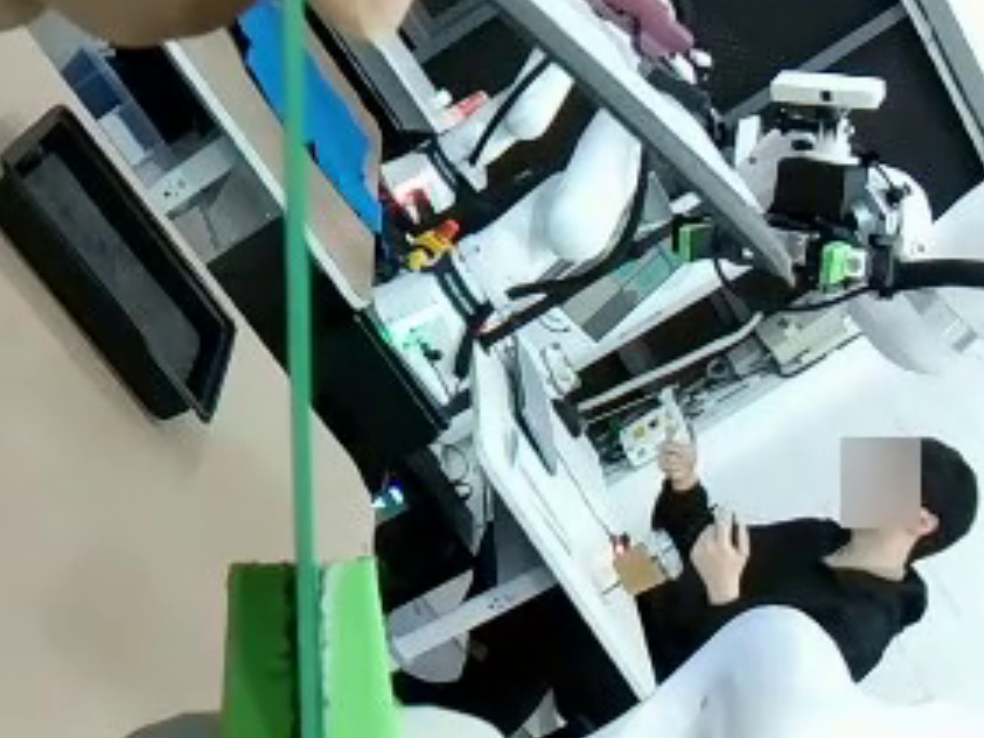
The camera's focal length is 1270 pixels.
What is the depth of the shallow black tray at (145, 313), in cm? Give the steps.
True span ≈ 19.1 cm
Opposite edges: (14, 144), (220, 396)
Apparent span = √((220 - 14)² + (396 - 144)²) = 325 px
Distance from the camera = focal length · true span / apparent span = 1270 · 19.1 / 325 = 74.6 cm
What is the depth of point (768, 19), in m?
4.495
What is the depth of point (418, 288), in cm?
197.8
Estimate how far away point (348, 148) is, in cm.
233.5
